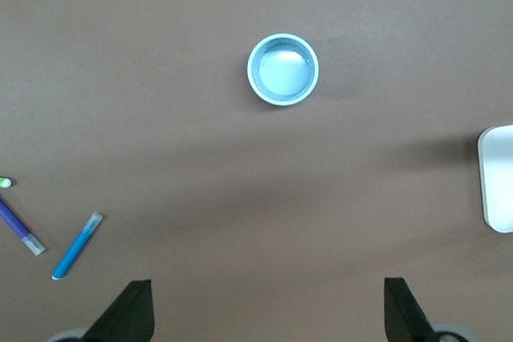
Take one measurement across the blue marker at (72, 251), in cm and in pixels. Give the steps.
Physical size: about 13.2 cm
Edge pixels: (54, 279), (99, 214)
Apparent size = sqrt((99 - 54)^2 + (279 - 214)^2) = 79 px
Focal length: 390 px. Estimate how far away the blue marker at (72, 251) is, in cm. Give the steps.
Depth = focal length * physical size / apparent size = 390 * 13.2 / 79 = 65.2 cm
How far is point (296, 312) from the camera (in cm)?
65.0
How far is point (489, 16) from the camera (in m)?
0.57
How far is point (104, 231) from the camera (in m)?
0.63
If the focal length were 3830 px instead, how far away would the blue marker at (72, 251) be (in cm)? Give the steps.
Depth = focal length * physical size / apparent size = 3830 * 13.2 / 79 = 639.9 cm
